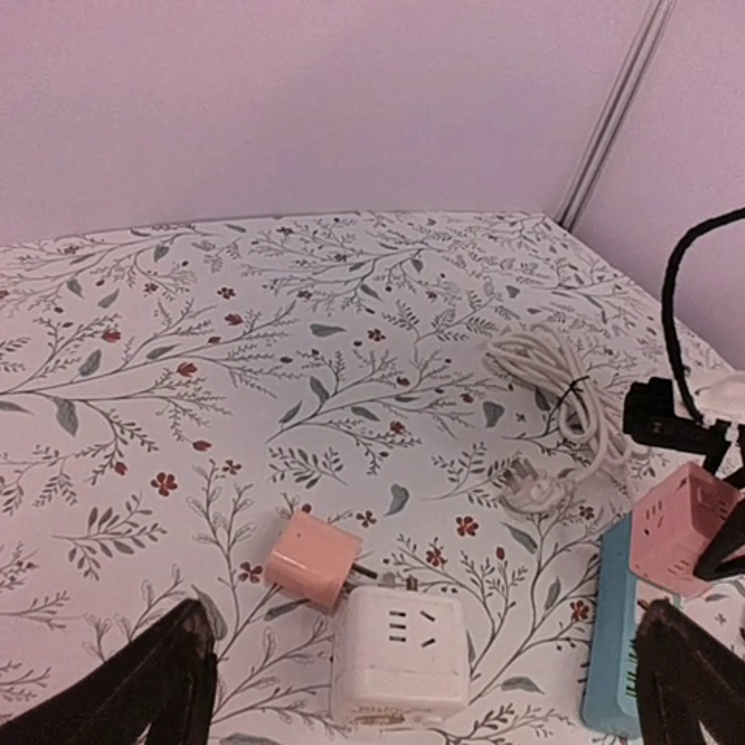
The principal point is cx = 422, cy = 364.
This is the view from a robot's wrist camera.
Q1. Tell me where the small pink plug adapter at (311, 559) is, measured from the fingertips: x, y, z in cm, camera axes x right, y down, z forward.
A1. (-5.9, 5.0, 17.0)

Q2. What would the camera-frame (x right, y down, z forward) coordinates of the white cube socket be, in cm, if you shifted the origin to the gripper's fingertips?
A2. (-1.0, 6.9, 12.1)

